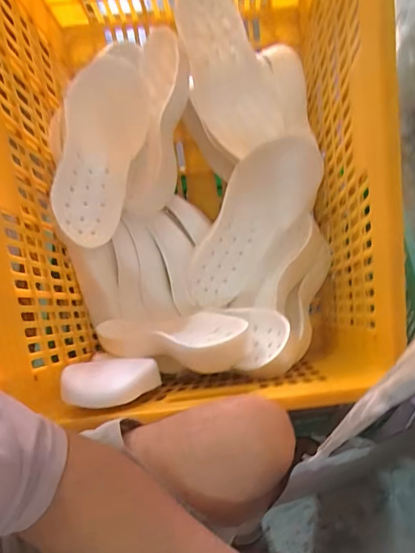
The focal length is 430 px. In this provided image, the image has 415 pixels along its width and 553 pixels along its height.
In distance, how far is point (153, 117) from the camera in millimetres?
867

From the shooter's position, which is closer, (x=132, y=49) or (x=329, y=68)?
(x=329, y=68)

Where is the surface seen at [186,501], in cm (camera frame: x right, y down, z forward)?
(-1.9, 18.8, 32.8)

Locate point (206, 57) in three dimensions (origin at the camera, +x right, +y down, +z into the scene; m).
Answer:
(0.010, -0.350, 0.875)

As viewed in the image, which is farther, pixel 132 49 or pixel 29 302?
pixel 132 49

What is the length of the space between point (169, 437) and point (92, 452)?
6.5 cm

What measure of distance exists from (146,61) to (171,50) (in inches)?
1.78

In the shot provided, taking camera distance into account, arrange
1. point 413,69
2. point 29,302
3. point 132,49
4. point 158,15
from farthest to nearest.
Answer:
point 413,69 > point 158,15 > point 132,49 > point 29,302

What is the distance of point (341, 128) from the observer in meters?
0.693

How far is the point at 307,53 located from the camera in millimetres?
904

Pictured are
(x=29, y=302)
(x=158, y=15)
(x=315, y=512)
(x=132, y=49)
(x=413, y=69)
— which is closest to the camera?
(x=315, y=512)

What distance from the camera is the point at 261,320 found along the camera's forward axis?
2.084 feet

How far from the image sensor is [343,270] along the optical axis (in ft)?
2.325

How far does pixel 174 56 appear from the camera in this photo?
832mm

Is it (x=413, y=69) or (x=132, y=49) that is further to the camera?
(x=413, y=69)

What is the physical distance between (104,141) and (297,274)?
1.390 ft

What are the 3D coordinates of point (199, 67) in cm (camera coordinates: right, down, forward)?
(-0.3, -33.6, 87.8)

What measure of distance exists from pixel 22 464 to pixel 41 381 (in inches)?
12.00

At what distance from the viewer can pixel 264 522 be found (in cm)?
50.4

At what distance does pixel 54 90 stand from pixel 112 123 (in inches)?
3.72

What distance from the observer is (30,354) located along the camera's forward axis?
1.848 feet

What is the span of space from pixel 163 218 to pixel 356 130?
31.7 cm

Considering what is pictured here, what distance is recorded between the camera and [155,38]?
0.886 metres
